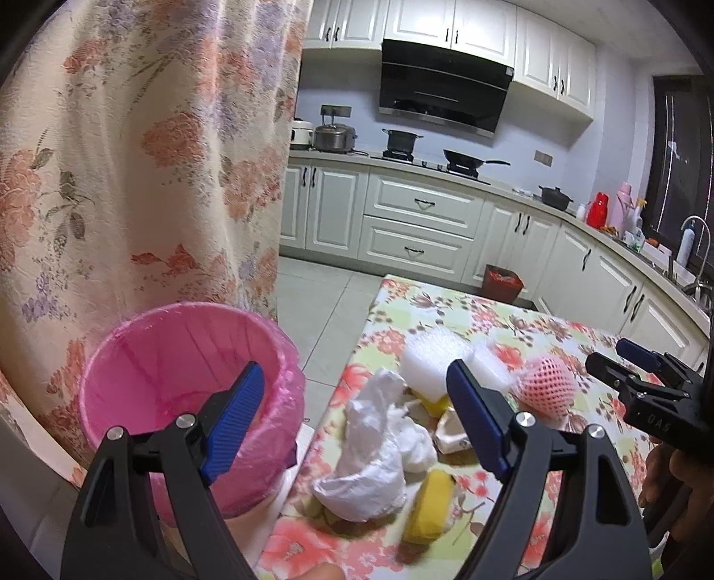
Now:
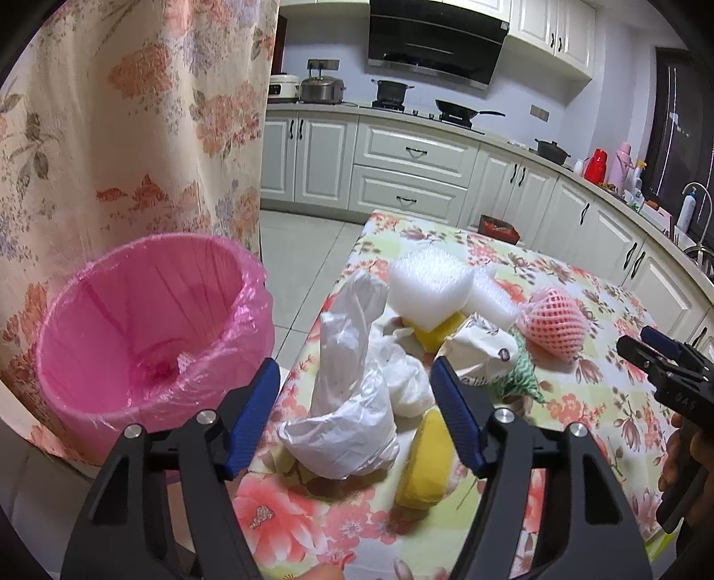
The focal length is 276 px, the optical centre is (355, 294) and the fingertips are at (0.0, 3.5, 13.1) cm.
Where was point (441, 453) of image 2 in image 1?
[440, 501]
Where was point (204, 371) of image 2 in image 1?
[256, 441]
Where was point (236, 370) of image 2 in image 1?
[276, 438]
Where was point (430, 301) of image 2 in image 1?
[436, 379]
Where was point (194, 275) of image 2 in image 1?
[225, 341]
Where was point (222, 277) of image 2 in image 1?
[253, 347]
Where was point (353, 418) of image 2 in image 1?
[374, 477]
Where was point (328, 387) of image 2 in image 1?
[355, 455]
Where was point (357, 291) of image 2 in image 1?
[379, 384]
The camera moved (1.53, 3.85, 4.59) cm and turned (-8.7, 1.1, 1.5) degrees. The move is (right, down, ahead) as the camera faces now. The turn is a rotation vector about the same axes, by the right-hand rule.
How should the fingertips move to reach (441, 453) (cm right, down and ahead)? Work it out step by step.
Match in image 1: (440, 501)
Lens distortion: too large to triangulate
Depth by eye ~ 14.4 cm
Right of the camera ~ 5.3 cm
Down from the camera ~ 9.8 cm
From the fingertips = (right, down, depth) - fingertips = (5.3, 9.8, 14.4) - (0.0, 3.5, 13.1) = (5.3, 6.3, 1.3) cm
Is that point where the fingertips would close? no
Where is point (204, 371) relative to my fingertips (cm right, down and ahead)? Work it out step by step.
Match in image 1: (256, 441)
Lens distortion: large, but it mostly cancels out here
Corrected for the turn = (256, 441) rotated by (8.7, -1.1, -1.5) degrees = (260, 394)
Disparity in x = 260 - 204 = 56 px
Pixels from centre = 260 - 355 = -95 px
Depth = (focal length * move right - pixels from centre * move ahead) / disparity = (276 * 1.53 - (-95) * 4.59) / 56 = (422.28 - (-436.05)) / 56 = 858.33 / 56 = 15.3 cm
Right of the camera ~ -9.7 cm
Down from the camera ~ 5.0 cm
From the fingertips = (right, down, depth) - fingertips = (-9.7, 5.0, 15.3) - (0.0, 3.5, 13.1) = (-9.7, 1.5, 2.2) cm
Is that point where the fingertips would close? no
